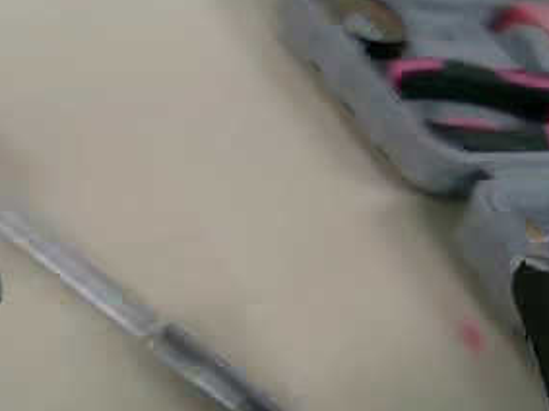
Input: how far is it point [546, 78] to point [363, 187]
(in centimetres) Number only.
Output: 11.3
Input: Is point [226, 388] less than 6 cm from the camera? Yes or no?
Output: No.
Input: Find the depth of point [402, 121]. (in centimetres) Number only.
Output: 24.3
